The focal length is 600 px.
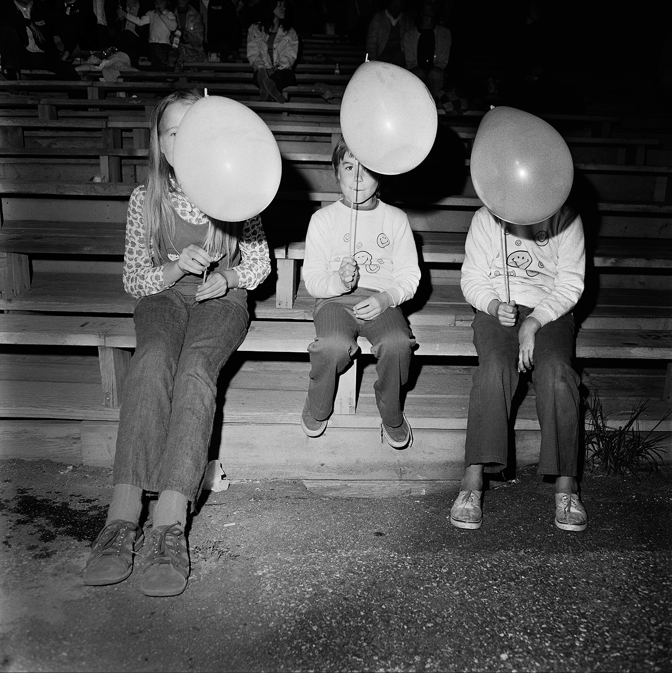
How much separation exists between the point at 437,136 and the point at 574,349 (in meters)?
2.84

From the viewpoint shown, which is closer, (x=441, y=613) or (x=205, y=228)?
(x=441, y=613)

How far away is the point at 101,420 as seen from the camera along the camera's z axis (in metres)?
2.31

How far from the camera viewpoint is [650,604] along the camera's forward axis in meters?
1.62

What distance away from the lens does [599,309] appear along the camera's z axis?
2717 mm

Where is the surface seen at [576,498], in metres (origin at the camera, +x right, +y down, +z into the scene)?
(0.82, 0.55, 2.03)

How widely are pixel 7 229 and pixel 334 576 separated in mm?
2323

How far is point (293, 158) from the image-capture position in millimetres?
3604

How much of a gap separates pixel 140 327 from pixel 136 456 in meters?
0.48

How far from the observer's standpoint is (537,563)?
181 centimetres

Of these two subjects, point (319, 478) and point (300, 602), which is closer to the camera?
point (300, 602)

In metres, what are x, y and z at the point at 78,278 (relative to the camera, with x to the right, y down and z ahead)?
(-1.32, -0.30, 3.04)

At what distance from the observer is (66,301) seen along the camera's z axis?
2.54 m

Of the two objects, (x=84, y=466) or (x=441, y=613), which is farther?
(x=84, y=466)

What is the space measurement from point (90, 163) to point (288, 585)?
3.75 meters

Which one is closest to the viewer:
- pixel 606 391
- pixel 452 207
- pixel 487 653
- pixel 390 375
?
pixel 487 653

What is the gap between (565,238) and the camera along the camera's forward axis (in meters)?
2.24

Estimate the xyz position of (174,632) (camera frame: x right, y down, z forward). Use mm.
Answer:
(-406, 744, 1496)

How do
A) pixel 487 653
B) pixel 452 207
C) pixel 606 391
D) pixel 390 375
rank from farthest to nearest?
1. pixel 452 207
2. pixel 606 391
3. pixel 390 375
4. pixel 487 653

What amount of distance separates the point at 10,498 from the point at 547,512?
1.92 metres

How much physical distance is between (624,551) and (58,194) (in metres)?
3.13

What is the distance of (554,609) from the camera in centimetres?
160

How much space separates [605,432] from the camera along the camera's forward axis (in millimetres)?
2371
